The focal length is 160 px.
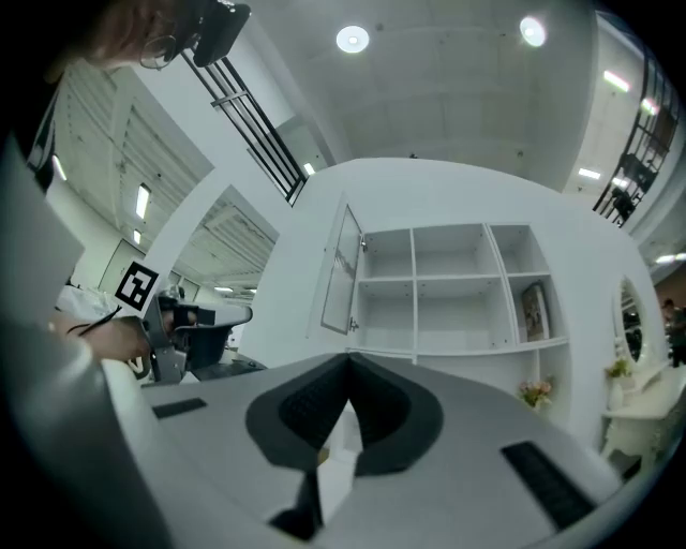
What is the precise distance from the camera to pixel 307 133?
11.055 feet

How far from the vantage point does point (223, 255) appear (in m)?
2.794

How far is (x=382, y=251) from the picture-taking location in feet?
3.436

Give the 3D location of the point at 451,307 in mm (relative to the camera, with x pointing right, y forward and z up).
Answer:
(568, 786, -192)

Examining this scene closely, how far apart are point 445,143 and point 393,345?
5496mm

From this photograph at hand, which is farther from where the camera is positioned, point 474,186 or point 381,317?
point 474,186

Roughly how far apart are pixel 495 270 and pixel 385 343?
0.656m

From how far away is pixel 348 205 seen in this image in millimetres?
759

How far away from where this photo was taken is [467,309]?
0.745 metres

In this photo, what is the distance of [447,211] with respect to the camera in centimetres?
109.8

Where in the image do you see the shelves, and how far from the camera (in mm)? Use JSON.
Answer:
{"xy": [451, 284], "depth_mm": 683}

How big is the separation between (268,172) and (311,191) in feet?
2.207

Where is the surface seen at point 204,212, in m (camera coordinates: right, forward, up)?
(-1.164, 1.013, 0.481)

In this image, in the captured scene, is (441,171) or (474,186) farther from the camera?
(441,171)

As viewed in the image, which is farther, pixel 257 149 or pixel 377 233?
pixel 257 149

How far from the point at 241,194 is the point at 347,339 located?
5.269 ft

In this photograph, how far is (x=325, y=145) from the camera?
3.058 metres

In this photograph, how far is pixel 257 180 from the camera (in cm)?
146.6
